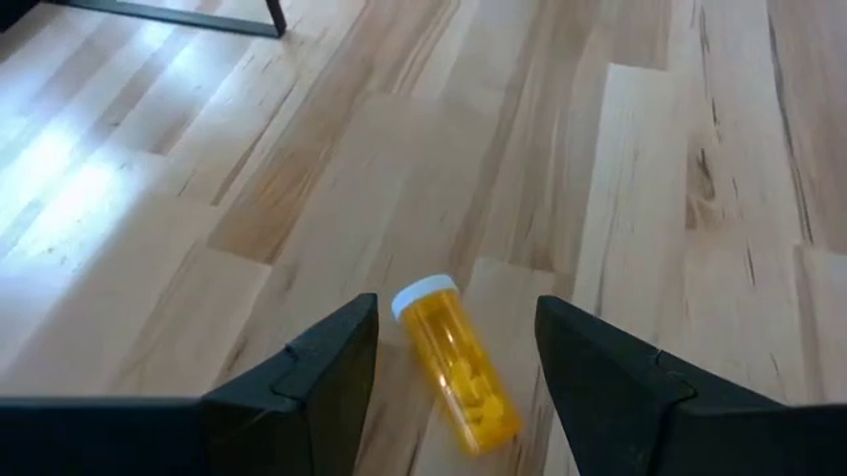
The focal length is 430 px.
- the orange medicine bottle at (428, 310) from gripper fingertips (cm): 5
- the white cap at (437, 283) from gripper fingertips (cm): 5
